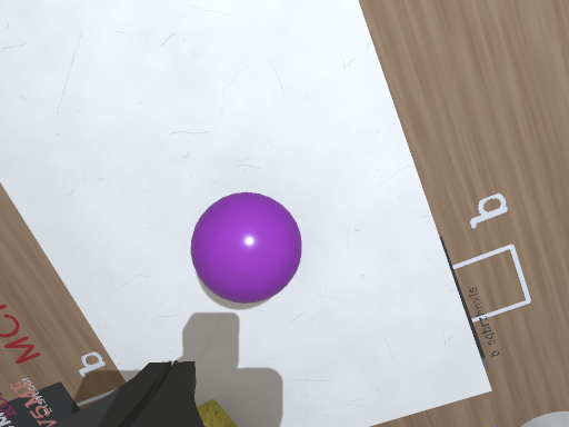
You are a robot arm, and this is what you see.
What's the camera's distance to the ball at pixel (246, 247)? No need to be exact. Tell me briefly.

About 18cm from the camera.

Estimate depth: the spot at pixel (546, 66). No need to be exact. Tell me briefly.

Roughly 21cm from the viewpoint.

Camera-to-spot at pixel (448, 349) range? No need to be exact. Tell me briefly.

Depth: 26cm.

